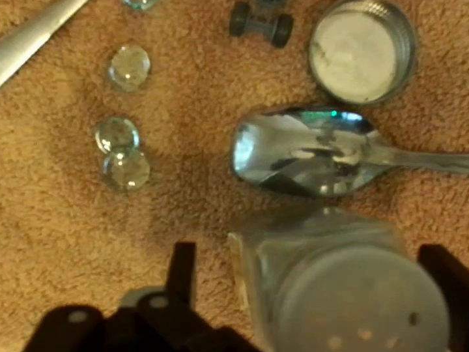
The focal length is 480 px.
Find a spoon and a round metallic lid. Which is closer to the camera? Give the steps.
Spoon: pixel (308, 151), depth ≈ 20.2 cm
Round metallic lid: pixel (360, 322), depth ≈ 10.7 cm
Depths: 10.7 < 20.2
Answer: round metallic lid
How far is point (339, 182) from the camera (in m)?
0.20
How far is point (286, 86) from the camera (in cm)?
20.2
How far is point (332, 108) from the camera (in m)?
0.20
